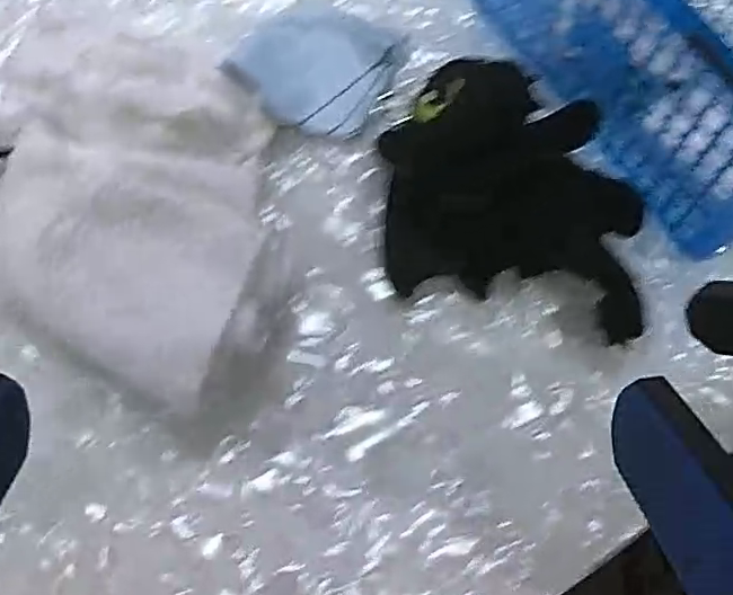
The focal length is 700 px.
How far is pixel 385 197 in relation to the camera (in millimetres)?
343

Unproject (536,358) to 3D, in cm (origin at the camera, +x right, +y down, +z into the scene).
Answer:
(8.0, 3.1, 32.0)

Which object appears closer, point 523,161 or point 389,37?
point 523,161

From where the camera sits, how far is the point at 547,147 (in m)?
0.309

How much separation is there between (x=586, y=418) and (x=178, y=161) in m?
0.224

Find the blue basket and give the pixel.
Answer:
(700, 5)

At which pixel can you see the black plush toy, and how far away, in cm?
[486, 185], 30.9 cm

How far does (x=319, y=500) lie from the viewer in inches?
11.43

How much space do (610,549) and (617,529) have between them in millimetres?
10

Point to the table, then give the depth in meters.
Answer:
(192, 545), 0.278 meters

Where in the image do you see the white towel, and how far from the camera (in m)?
(135, 231), 0.289 m

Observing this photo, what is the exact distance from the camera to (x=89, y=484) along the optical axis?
283mm

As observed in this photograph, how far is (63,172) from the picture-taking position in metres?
0.285

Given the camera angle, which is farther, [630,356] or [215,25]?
[215,25]

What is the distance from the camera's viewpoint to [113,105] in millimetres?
320

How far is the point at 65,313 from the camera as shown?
28.1 cm

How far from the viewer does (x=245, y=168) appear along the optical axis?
30.8cm

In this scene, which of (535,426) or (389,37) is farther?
(389,37)

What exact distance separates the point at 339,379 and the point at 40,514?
15.0 cm

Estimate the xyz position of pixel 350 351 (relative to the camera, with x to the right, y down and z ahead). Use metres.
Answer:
(-0.007, 0.025, 0.315)

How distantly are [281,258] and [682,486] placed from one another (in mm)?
246
